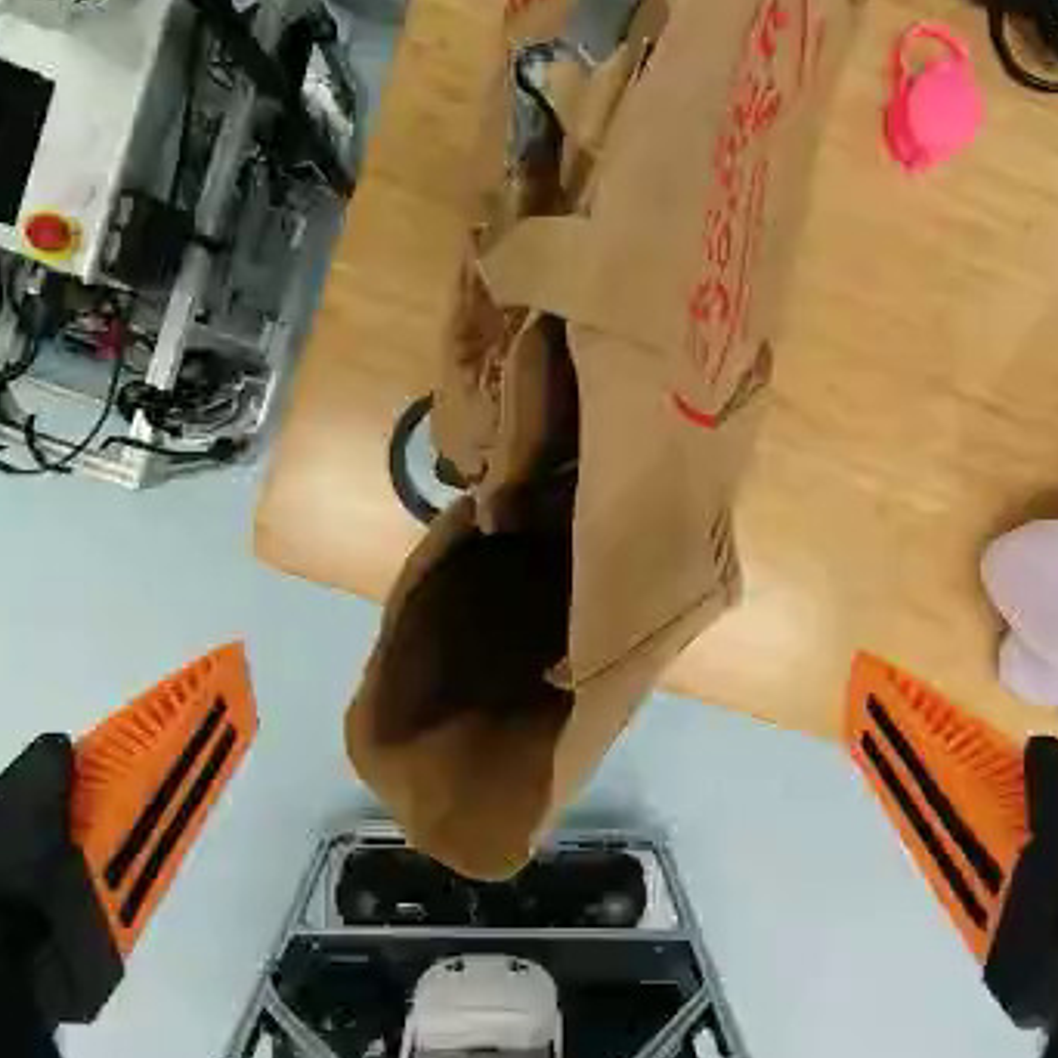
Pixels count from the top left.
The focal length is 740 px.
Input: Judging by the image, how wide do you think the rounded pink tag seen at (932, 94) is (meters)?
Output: Just about 0.054 meters.
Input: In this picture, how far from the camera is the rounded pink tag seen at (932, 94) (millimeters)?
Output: It's 430 millimeters away.
